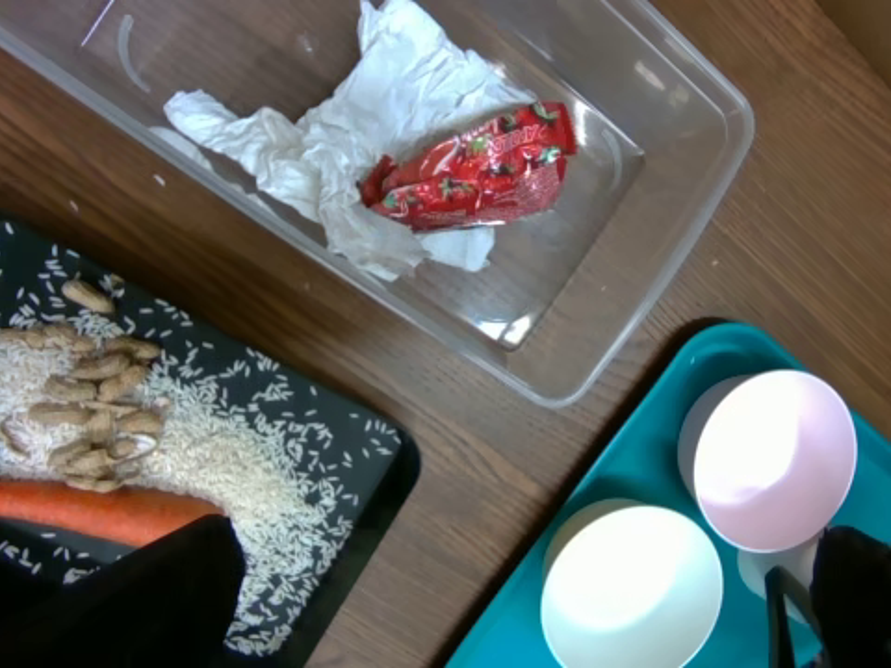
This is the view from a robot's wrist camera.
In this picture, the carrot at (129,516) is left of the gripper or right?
Looks like left.
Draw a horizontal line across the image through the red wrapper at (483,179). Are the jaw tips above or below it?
In the image, the jaw tips are below the red wrapper at (483,179).
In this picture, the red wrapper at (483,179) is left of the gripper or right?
Looks like left.
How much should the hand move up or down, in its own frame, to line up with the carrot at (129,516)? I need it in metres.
It's 0.157 metres down in the gripper's frame.
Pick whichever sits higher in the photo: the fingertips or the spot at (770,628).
The fingertips are higher in the photo.
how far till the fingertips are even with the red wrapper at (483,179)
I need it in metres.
0.243 metres more.
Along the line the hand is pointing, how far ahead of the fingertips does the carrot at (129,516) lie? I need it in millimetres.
174 millimetres or so.
